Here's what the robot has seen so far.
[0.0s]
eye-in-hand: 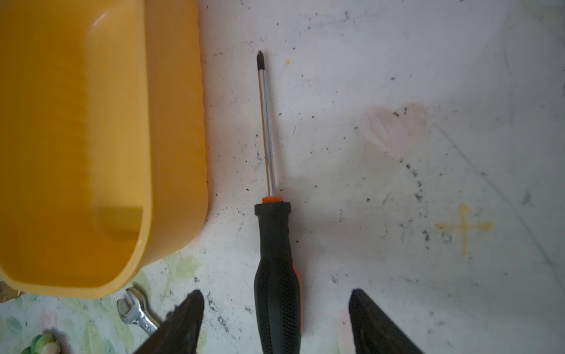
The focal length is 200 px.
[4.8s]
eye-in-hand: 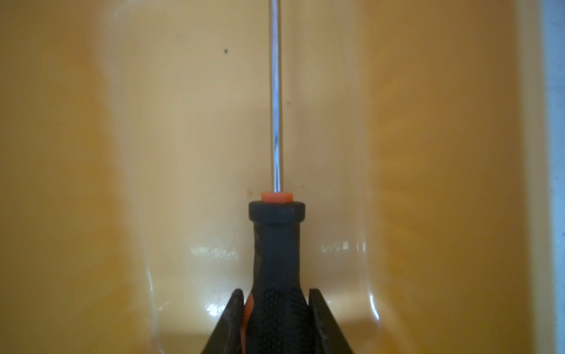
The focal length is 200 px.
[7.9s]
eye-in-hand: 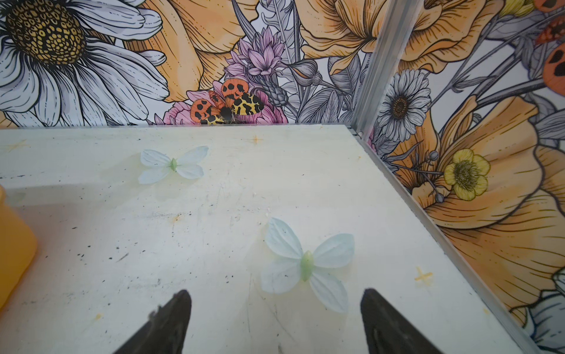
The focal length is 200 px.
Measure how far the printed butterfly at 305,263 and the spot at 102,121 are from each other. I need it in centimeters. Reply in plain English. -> It's about 44.1 centimetres.
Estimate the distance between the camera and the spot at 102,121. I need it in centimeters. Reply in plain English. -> Depth: 37.5 centimetres.
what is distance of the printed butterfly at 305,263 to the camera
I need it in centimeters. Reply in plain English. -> It's roughly 21.0 centimetres from the lens.
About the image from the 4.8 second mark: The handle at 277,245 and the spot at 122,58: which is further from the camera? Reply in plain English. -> the spot at 122,58
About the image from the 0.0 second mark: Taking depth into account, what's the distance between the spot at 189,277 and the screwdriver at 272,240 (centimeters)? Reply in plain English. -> Roughly 9.6 centimetres in a straight line.
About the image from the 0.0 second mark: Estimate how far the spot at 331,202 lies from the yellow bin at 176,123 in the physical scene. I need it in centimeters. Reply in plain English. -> Close to 10.9 centimetres.
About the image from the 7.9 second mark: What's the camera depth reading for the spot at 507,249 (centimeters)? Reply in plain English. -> Depth: 23.2 centimetres.
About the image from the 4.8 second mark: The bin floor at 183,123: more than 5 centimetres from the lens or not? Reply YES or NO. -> YES
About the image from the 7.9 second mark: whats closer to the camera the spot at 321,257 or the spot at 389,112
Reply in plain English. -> The spot at 321,257.
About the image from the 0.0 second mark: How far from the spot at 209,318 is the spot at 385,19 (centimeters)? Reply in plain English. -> It's about 24.0 centimetres.
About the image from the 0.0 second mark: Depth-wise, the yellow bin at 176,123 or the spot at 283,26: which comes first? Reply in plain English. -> Pretty sure it's the yellow bin at 176,123.
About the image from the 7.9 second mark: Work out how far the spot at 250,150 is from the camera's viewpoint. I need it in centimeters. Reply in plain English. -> Roughly 34.1 centimetres from the viewpoint.
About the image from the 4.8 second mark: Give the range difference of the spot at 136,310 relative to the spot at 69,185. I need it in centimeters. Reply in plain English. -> Approximately 2.5 centimetres.
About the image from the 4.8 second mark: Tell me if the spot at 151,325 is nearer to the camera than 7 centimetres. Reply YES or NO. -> NO
